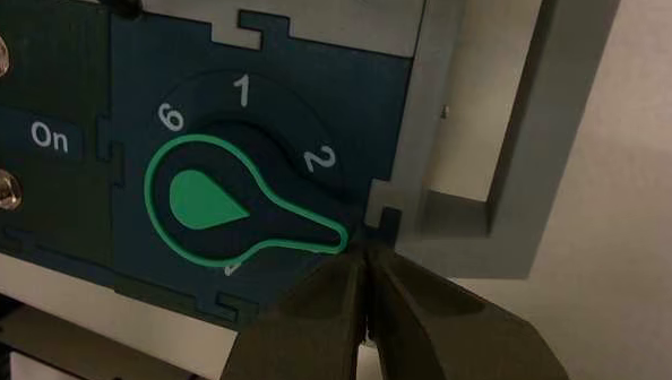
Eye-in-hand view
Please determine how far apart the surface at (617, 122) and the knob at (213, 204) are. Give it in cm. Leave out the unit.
17.1
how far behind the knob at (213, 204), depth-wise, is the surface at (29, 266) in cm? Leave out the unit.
18.1
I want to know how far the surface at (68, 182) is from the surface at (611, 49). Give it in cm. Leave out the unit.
22.2
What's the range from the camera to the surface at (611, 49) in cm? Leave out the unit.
19.5
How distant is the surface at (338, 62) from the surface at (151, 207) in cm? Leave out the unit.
7.2
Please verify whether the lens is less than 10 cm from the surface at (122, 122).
no
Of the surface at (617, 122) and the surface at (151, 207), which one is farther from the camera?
surface at (617, 122)
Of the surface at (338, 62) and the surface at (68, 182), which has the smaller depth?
surface at (338, 62)
